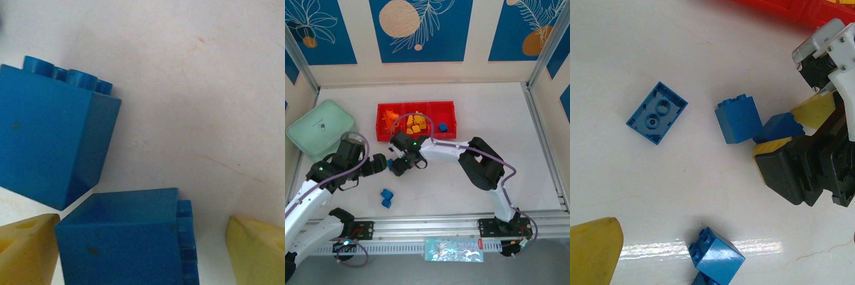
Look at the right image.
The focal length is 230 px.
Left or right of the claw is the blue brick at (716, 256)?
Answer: left
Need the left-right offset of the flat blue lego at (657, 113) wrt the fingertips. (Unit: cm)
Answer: 7.0 cm to the left
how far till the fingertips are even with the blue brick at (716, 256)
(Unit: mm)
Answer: ~76 mm
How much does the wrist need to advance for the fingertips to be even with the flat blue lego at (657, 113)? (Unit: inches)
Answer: ~4.9 in
